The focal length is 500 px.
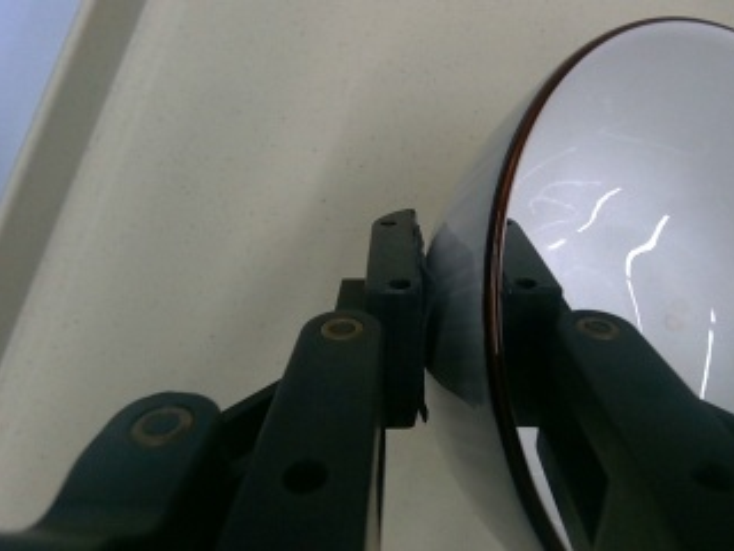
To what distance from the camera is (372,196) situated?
0.147 meters

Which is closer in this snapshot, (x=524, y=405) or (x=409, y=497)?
(x=524, y=405)

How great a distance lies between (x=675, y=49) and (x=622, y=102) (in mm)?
16

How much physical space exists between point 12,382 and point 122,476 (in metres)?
0.112

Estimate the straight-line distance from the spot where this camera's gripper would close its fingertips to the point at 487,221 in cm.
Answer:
2.4

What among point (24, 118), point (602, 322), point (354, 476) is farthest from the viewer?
point (24, 118)

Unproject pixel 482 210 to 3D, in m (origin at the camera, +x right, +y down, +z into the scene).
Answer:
(0.021, -0.012, 0.088)

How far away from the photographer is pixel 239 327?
146 millimetres

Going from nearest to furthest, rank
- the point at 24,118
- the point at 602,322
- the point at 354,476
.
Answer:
the point at 354,476 → the point at 602,322 → the point at 24,118

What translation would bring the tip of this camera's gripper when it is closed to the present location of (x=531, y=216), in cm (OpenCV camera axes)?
(3.6, -1.3, 3.9)

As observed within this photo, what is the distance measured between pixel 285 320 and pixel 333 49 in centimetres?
7.9

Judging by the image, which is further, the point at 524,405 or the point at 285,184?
the point at 285,184

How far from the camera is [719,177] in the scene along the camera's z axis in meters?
0.133

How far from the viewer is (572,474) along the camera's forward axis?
0.066 meters

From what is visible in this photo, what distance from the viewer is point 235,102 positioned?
0.143 m

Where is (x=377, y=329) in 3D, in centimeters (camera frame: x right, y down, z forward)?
(0.2, 0.8, 7.8)

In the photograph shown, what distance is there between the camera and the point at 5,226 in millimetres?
129

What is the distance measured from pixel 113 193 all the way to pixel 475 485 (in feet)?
0.394

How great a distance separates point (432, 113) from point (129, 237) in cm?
9.3

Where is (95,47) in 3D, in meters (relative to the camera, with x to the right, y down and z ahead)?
(-0.069, -0.058, 0.132)

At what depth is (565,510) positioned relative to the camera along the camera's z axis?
6.8cm

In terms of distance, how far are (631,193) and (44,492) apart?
0.186 m

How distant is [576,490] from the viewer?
65 millimetres

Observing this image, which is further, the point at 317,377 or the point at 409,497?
the point at 409,497

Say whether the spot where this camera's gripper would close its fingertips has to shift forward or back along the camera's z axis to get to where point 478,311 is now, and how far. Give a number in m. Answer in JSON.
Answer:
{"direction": "back", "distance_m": 0.028}

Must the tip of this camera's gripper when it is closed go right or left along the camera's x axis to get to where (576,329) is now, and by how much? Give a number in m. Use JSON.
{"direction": "right", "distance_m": 0.018}

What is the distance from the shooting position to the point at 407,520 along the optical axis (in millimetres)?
152
